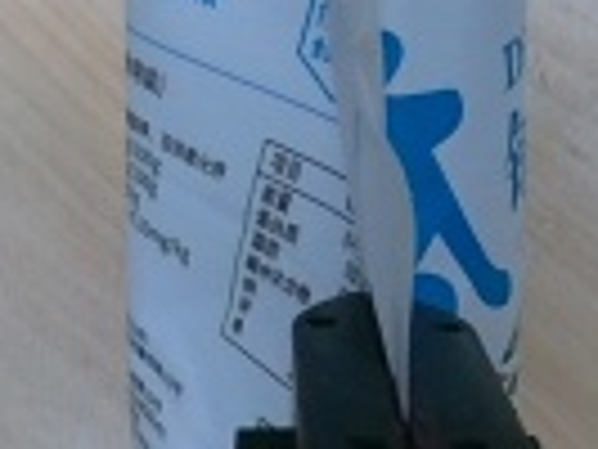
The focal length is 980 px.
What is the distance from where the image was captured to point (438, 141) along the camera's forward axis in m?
0.11

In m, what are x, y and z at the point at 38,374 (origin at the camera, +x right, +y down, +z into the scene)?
(-0.063, 0.036, 0.231)

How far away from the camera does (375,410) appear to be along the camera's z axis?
87 millimetres

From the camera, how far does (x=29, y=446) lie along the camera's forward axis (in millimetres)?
231

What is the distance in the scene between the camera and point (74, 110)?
234 mm

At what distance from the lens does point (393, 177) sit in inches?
4.05

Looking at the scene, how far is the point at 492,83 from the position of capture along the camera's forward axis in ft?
0.35

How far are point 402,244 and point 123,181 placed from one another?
0.14 m

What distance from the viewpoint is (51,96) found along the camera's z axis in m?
0.23

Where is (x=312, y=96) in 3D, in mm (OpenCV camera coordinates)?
(2, -16, 132)

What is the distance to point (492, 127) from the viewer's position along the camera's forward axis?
0.11 m

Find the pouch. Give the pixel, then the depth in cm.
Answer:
(312, 56), 13.0 cm

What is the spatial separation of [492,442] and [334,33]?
5.8cm

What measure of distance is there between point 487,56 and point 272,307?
5.6cm
